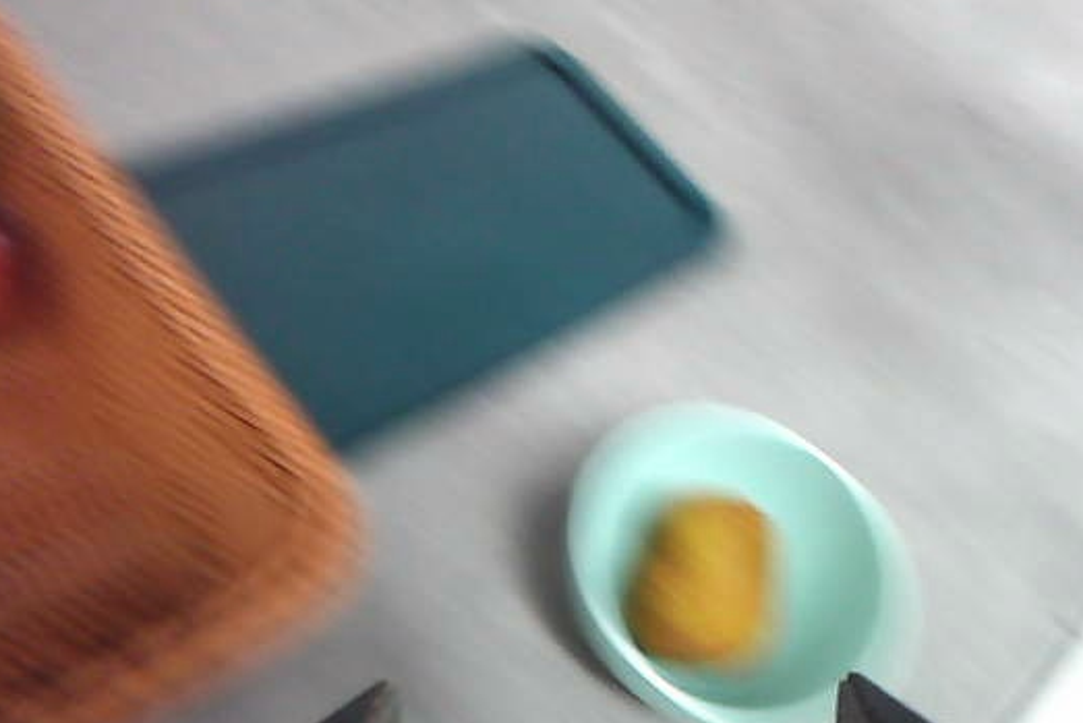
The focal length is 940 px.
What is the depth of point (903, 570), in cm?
41.5
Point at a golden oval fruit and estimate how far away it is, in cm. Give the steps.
Location: (700, 593)
Opposite edges: (692, 662), (716, 496)
Apparent size = √((716 - 692)² + (662 - 496)²) = 168 px
Physical size ≈ 6.2 cm
Depth = focal length × physical size / apparent size = 940 × 6.2 / 168 = 34.7 cm
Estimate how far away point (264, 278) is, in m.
0.377
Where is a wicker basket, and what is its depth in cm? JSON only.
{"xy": [154, 514], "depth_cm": 31.6}
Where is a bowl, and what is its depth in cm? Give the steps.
Location: (847, 597)
Opposite edges: (579, 474), (895, 684)
Apparent size = √((895 - 579)² + (684 - 474)²) = 379 px
Physical size ≈ 15.5 cm
Depth = focal length × physical size / apparent size = 940 × 15.5 / 379 = 38.4 cm
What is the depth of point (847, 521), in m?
0.361
